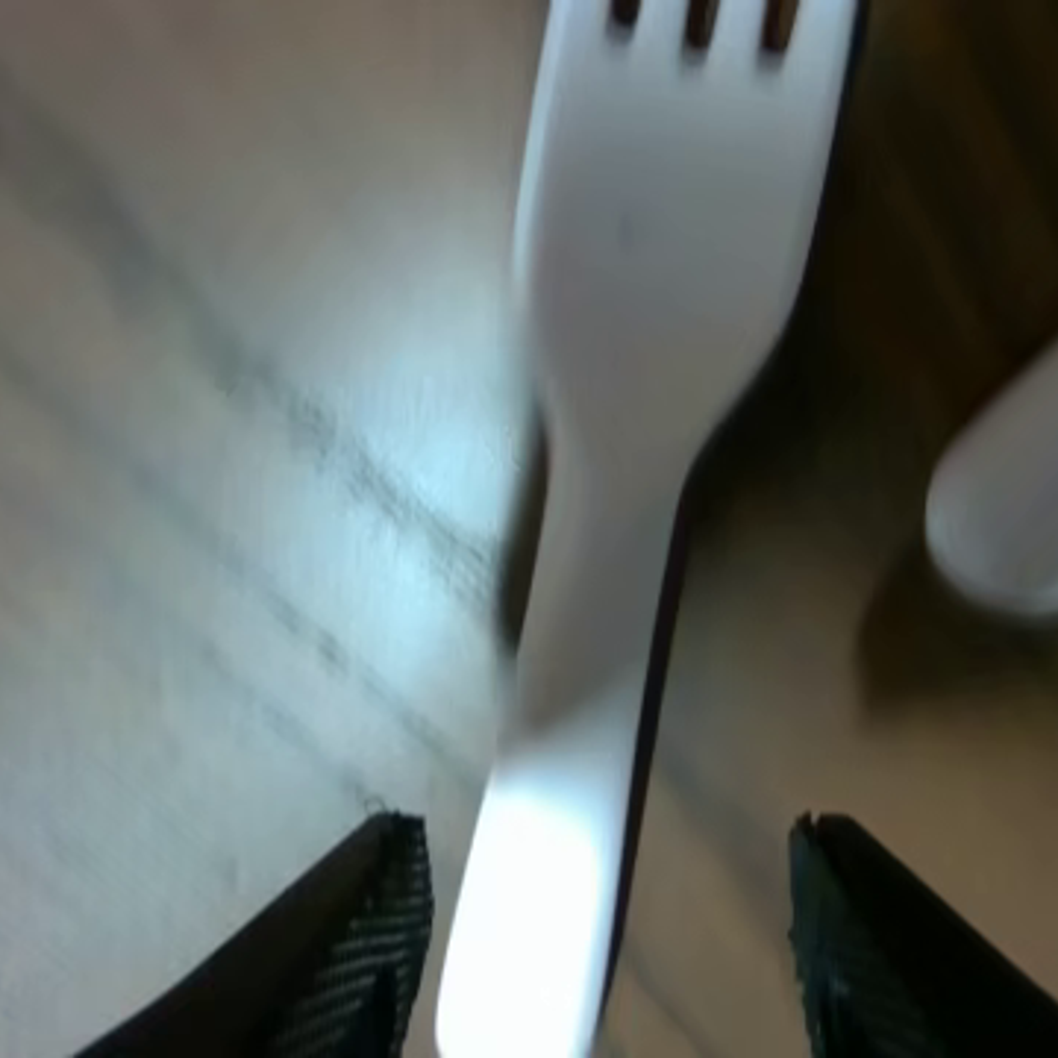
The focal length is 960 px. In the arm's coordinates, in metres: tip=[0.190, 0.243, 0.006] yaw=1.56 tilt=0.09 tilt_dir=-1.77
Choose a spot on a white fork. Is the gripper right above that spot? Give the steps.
White fork: pixel (680, 142)
Spot straight below the gripper: (600, 773)
Offset right in the image ~ 0.005 m
Offset up in the image ~ 0.066 m
Image right, in the arm's axes = (cos(yaw), sin(yaw)) = (cos(1.56), sin(1.56)) = (0.011, 1.000)
Image up, in the arm's axes = (-sin(yaw), cos(yaw)) = (-1.000, 0.011)
Move = offset right * image right + offset up * image up = 0.005 * (0.011, 1.000) + 0.066 * (-1.000, 0.011) = (-0.066, 0.006) m
Target = tip + move = (0.190, 0.243) + (-0.066, 0.006) = (0.124, 0.249) m
Distance to move = sqrt((-0.066)**2 + 0.006**2) = 0.066 m
Lined up (within 0.02 m)? 0.066 >= 0.02, so no
